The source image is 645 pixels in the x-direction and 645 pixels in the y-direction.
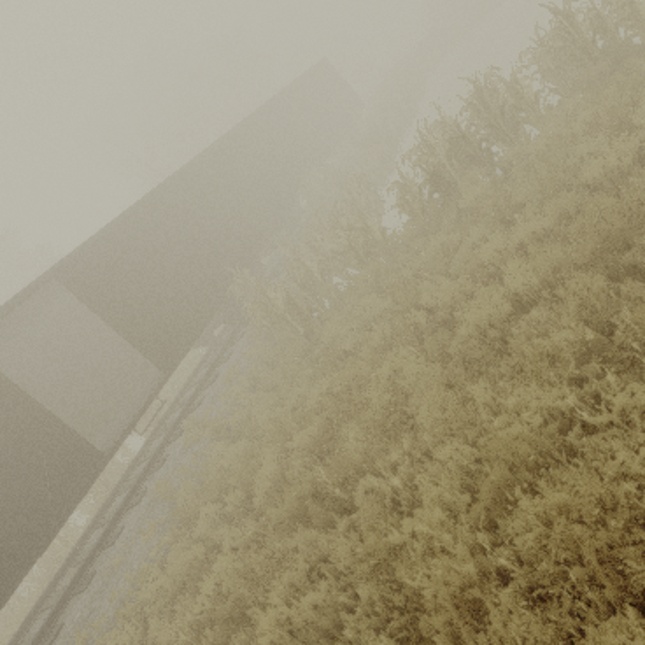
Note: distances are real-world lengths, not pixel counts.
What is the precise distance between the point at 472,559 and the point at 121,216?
1359 centimetres

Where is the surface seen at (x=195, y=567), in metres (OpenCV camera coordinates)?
(-1.87, 3.58, 7.88)

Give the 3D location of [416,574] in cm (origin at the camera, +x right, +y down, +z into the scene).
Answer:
(75, 204, 448)

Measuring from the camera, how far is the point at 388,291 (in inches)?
437

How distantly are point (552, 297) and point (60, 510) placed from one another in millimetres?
9026

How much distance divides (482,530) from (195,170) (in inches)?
658

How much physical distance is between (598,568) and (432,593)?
1.30 m

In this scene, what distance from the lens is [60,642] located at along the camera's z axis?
29.3 ft

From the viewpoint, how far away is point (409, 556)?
474 cm

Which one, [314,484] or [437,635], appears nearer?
[437,635]

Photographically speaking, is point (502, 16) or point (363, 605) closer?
point (363, 605)

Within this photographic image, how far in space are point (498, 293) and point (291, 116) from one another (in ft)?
71.4

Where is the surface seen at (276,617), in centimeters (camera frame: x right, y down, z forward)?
(-51, 317, 580)

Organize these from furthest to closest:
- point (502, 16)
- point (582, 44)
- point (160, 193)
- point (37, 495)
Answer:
point (502, 16) > point (160, 193) > point (582, 44) > point (37, 495)

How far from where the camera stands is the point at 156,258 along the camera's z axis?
50.3 feet

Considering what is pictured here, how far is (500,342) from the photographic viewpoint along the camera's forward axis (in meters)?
6.86

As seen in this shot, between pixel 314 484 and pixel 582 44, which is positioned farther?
pixel 582 44

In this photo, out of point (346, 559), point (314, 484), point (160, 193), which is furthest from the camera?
point (160, 193)

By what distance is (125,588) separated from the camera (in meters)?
9.11

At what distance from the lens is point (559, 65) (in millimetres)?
12533
